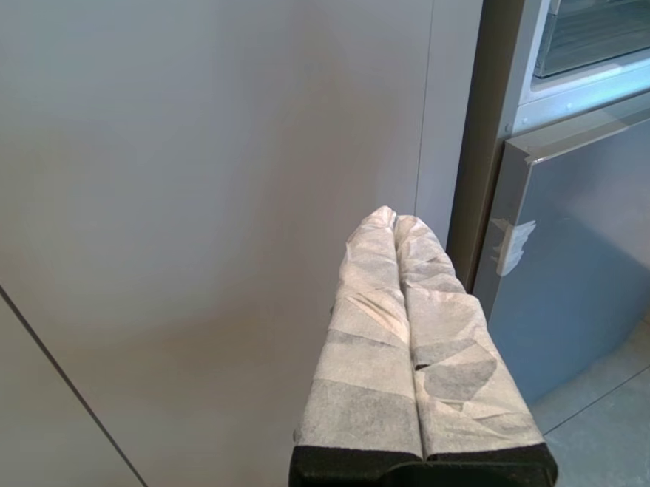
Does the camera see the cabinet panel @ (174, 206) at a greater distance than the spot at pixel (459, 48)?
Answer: No.
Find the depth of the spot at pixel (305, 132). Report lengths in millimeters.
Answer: 479 mm.
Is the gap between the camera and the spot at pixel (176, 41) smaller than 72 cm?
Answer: Yes.
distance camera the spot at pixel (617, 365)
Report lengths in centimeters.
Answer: 125 cm.
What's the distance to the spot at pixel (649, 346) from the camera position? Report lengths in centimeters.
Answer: 129 cm.
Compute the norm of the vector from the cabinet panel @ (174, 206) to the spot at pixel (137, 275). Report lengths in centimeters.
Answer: 8 cm.
